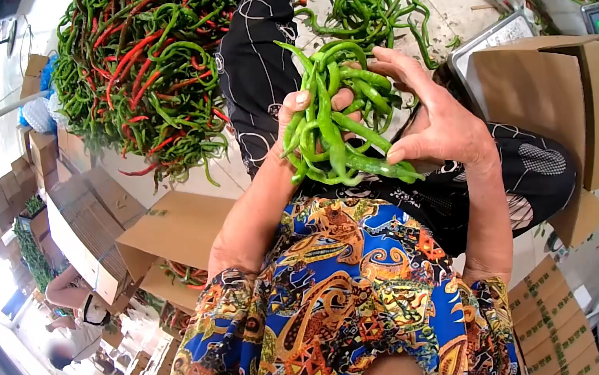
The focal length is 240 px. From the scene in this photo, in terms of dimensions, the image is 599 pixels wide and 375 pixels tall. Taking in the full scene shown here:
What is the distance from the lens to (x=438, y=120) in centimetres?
19.5

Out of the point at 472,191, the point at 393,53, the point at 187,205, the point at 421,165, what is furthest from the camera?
the point at 187,205

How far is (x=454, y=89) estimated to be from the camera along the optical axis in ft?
1.664

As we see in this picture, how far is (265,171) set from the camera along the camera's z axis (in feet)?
1.136

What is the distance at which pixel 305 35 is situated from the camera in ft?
1.726

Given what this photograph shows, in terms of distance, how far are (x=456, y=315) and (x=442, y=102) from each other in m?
0.212

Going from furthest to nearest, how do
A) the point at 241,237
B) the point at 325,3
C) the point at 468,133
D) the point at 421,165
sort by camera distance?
the point at 421,165
the point at 325,3
the point at 241,237
the point at 468,133

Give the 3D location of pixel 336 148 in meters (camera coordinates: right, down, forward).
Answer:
(0.030, -0.032, 0.193)

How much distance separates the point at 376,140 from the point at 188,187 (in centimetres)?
76.0

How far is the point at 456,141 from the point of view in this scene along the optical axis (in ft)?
0.617

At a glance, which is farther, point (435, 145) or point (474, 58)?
point (474, 58)

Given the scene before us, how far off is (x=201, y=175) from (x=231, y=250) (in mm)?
506

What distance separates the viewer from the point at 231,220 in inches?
13.67

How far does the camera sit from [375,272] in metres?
0.224

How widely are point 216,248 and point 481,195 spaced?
377 millimetres

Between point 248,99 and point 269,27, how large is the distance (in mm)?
127

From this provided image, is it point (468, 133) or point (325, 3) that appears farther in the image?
point (325, 3)

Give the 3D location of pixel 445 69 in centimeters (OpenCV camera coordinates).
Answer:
(36.1, -29.7, 46.6)

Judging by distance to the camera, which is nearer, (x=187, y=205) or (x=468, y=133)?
(x=468, y=133)

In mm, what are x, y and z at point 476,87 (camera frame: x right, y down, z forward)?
(409, -236, 412)

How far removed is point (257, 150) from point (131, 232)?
1.881ft

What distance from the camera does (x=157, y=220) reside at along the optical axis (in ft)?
2.216

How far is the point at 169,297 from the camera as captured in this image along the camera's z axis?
67.8 centimetres
